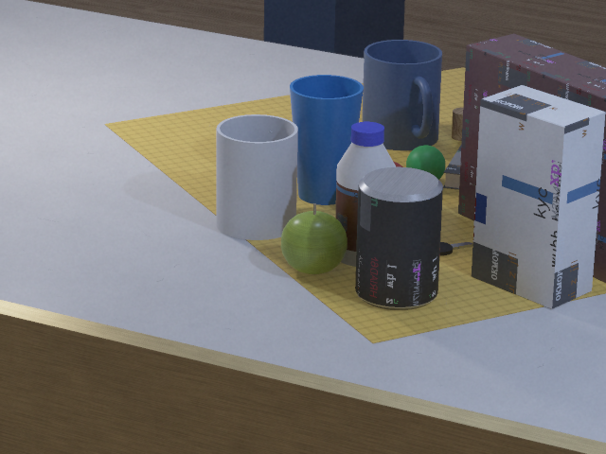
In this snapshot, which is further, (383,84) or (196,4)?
(196,4)

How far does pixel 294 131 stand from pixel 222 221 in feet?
0.361

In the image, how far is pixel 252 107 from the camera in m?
2.432

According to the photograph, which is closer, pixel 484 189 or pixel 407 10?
pixel 484 189

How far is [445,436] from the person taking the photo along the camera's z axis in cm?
148.2

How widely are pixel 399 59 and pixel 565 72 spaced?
14.33 inches

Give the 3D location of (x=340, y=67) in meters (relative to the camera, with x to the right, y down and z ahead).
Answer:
(0.043, -0.184, 2.563)

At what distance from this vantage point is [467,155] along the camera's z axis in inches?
83.90

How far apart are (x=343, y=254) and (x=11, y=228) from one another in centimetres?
33.0

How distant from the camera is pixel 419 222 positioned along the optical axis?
1923 millimetres

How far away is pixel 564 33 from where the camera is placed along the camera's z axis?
5500 mm

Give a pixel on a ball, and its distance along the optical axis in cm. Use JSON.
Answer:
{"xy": [427, 160], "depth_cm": 220.7}

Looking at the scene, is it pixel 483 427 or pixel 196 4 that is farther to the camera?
pixel 196 4

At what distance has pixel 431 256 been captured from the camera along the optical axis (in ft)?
6.382

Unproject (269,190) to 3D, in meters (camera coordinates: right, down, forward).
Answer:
(-0.031, -0.034, 2.077)

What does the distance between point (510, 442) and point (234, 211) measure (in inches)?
26.68

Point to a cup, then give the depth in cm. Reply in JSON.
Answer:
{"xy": [323, 130], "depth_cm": 213.9}

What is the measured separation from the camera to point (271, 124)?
6.970ft

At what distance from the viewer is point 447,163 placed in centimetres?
228.8
